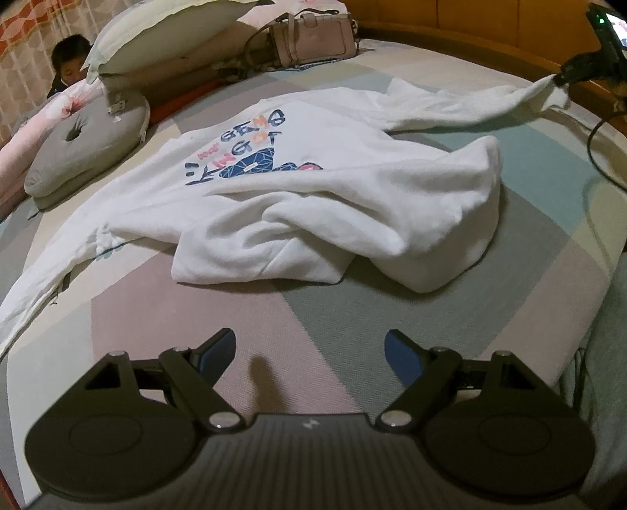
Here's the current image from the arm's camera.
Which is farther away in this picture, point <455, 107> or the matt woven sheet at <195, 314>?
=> point <455, 107>
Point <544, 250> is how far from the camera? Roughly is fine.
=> 19 centimetres
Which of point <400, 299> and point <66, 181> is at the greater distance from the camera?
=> point <66, 181>
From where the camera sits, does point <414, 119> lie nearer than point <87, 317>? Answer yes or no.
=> no
